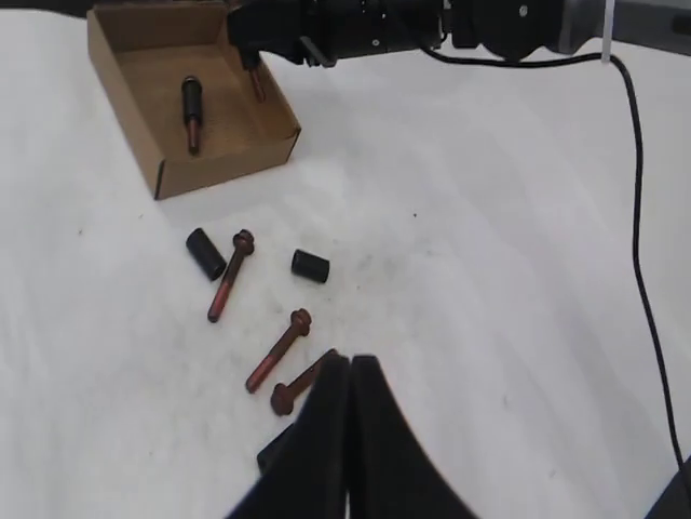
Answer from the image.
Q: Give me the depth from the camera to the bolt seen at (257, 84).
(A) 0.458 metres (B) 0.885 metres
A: A
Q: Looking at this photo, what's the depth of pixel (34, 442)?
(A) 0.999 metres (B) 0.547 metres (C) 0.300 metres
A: C
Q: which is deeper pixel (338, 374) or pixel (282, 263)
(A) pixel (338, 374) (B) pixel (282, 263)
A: B
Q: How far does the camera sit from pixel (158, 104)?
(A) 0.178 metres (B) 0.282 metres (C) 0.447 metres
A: C
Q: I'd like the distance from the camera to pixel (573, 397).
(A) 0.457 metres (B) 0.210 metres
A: A
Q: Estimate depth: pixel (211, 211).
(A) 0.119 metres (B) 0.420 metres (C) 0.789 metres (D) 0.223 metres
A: B
